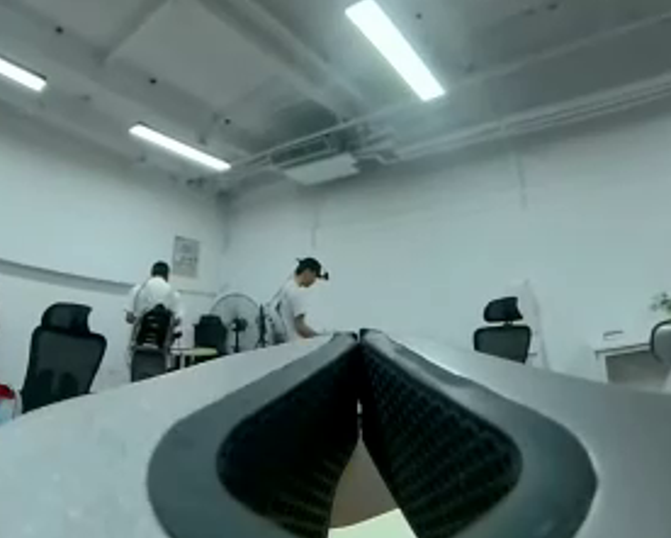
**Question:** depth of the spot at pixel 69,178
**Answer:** 3910 mm.

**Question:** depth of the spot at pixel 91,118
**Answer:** 3694 mm.

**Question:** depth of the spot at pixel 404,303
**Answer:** 4116 mm.

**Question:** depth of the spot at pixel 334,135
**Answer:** 3998 mm.

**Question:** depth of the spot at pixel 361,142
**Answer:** 3898 mm.

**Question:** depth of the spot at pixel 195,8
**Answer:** 2230 mm.

